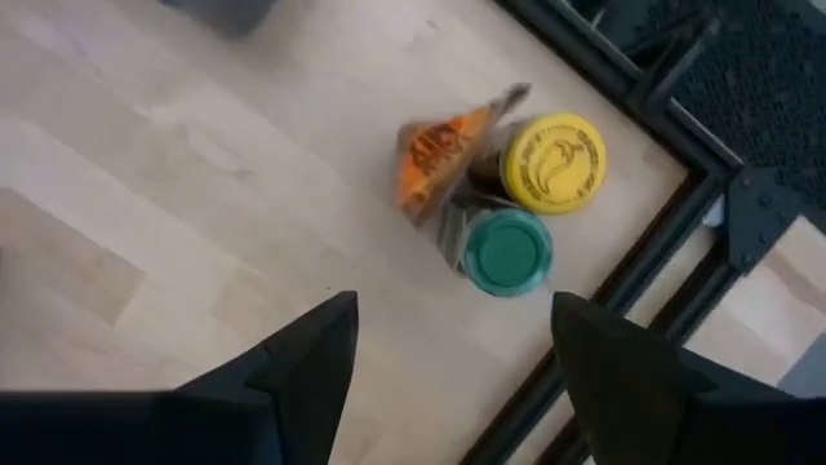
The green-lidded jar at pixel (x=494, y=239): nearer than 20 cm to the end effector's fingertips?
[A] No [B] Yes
B
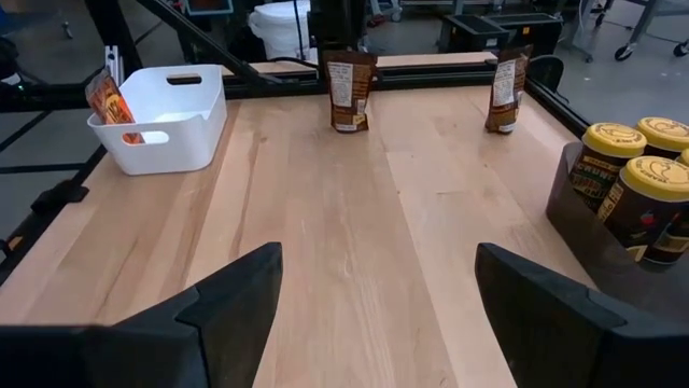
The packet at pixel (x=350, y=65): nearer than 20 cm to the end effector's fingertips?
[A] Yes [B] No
B
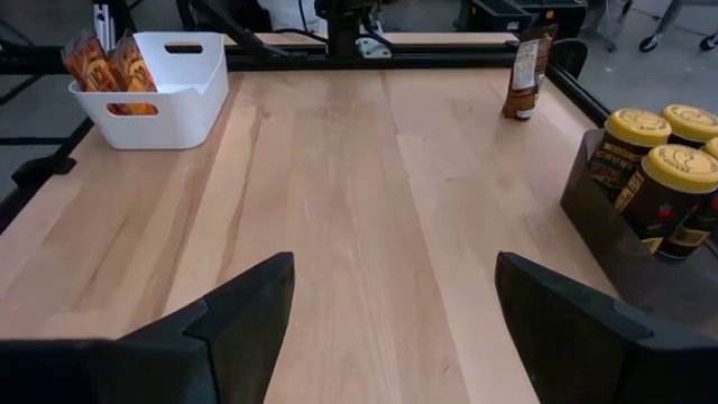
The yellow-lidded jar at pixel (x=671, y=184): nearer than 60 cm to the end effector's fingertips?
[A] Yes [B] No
A
